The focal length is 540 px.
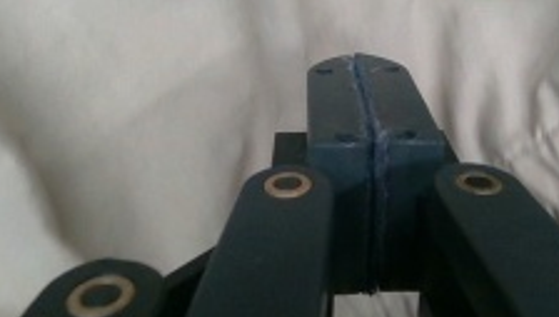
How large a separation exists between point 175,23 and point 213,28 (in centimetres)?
1.3

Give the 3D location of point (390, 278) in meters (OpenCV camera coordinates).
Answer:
(0.020, 0.021, 0.097)

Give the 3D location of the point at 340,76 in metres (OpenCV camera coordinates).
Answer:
(0.014, -0.019, 0.124)

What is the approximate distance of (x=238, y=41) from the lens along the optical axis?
196 millimetres

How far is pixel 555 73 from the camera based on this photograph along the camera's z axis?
0.596ft

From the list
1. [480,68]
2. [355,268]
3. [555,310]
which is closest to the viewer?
[555,310]

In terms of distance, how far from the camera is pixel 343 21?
0.19 metres

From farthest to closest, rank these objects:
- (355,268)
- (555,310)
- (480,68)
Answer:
1. (480,68)
2. (355,268)
3. (555,310)

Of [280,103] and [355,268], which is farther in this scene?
[280,103]

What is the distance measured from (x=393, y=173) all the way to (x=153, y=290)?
0.04 m

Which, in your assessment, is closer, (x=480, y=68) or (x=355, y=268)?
(x=355, y=268)

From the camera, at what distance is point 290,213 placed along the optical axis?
76mm

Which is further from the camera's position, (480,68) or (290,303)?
(480,68)

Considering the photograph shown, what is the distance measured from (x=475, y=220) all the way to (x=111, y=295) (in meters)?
0.05

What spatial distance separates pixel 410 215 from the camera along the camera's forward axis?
3.62 inches

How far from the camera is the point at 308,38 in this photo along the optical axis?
193mm

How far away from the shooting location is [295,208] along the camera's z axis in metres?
0.08

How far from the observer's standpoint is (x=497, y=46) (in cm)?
18.2

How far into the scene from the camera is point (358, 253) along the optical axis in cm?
9.6

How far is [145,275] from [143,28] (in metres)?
0.14

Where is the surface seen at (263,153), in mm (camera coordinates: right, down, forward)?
(-6, -2, 203)
